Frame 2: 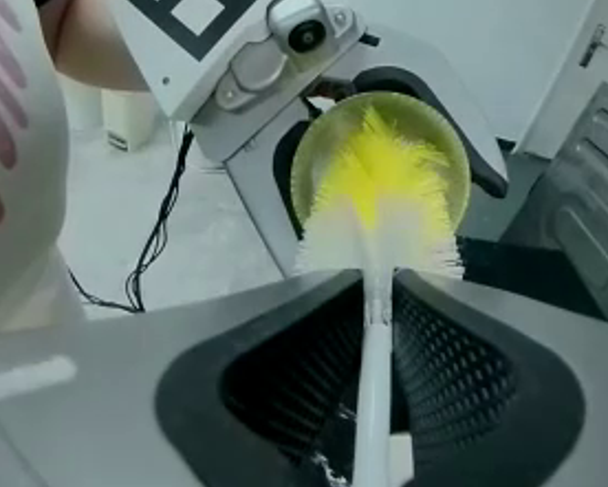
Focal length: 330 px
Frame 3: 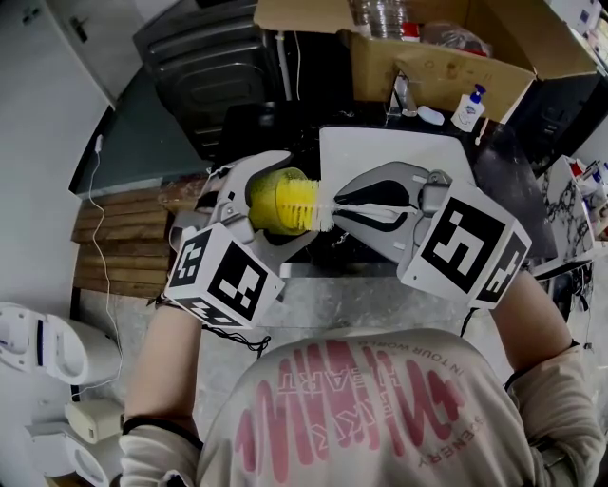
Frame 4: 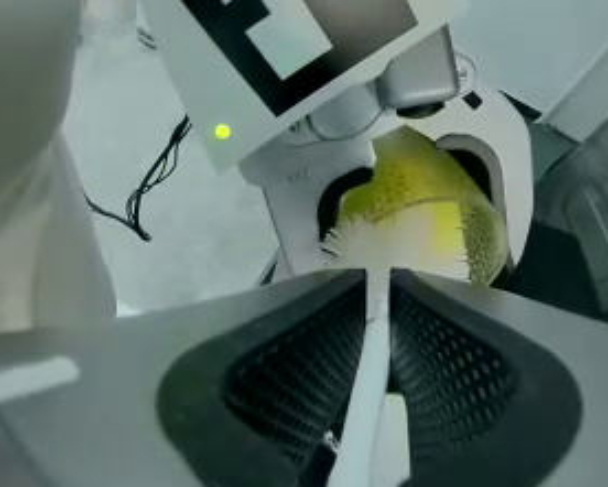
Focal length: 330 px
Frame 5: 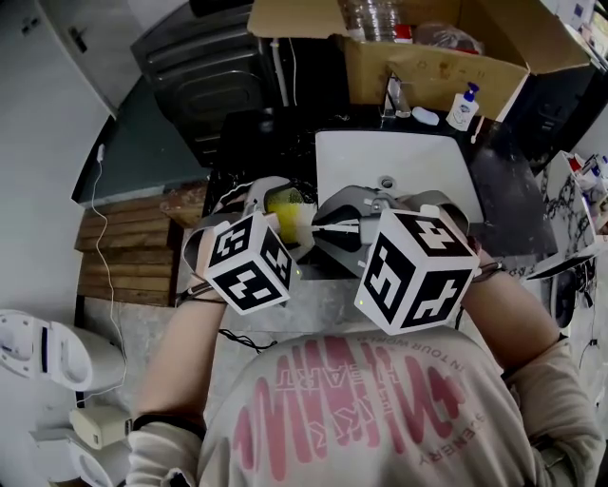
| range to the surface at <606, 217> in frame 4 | 60.8 centimeters |
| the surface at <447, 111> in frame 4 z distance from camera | 11.9 centimeters |
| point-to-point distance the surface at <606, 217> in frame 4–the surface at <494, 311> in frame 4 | 84.0 centimeters |
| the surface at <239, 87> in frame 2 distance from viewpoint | 14.5 centimeters |
